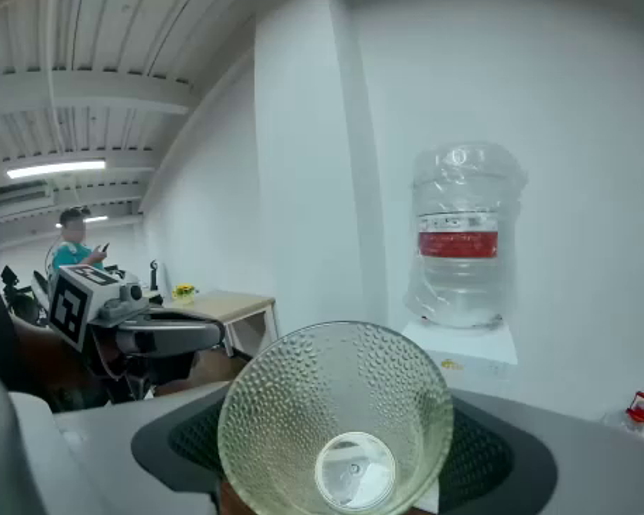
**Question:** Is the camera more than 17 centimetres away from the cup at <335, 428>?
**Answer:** nope

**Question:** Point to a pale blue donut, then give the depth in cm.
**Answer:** I can't find the pale blue donut in this picture.

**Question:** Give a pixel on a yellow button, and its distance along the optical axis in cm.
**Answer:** I can't spot any yellow button.

